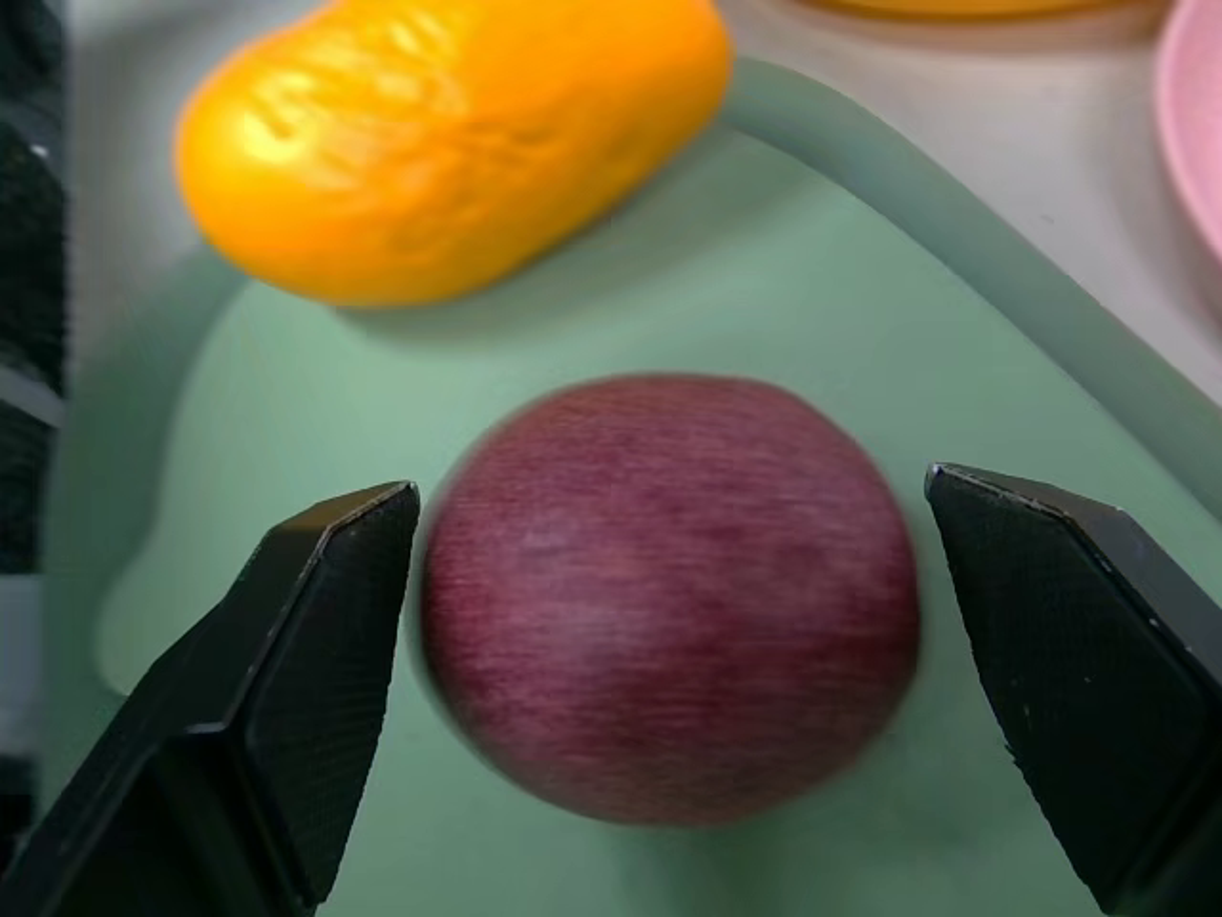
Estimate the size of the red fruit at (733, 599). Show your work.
Actual size ≈ 5.4 cm
Opposite edges: (424, 599), (917, 599)
Size in the image = 917 − 424 = 493 px
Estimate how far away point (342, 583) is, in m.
0.07
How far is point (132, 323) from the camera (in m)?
0.18
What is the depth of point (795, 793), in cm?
8.1
